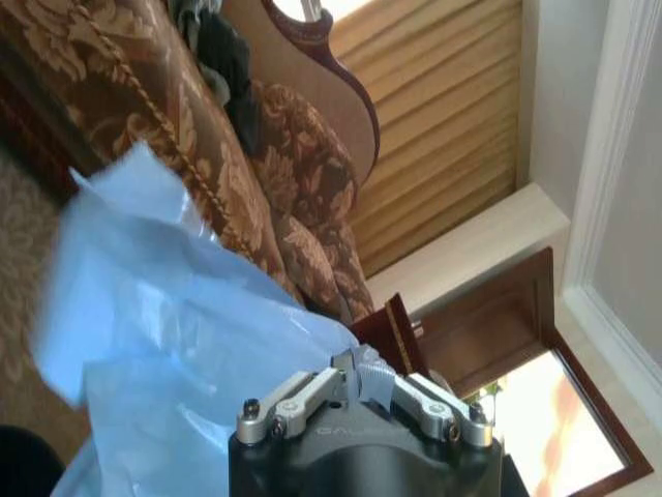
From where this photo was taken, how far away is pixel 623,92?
About 217.6 cm.

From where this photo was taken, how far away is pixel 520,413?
About 288.8 cm.

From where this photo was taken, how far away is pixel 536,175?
About 309.5 cm.

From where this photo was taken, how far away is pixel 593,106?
About 224.3 cm.

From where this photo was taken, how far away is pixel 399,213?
About 346.7 cm.

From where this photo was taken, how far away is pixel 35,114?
About 77.9 cm.

